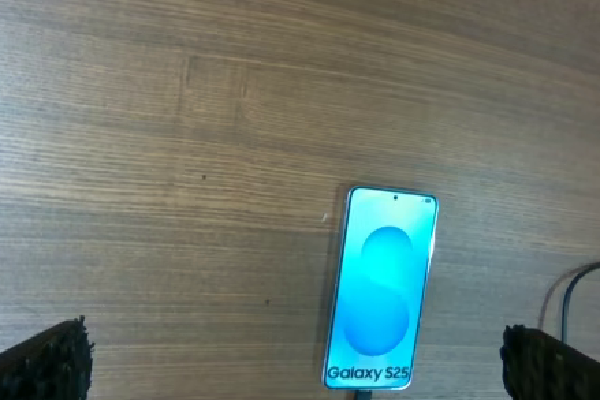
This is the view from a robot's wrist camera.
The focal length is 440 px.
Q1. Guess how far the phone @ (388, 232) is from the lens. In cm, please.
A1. 31.3

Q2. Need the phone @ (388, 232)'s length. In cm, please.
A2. 14.5

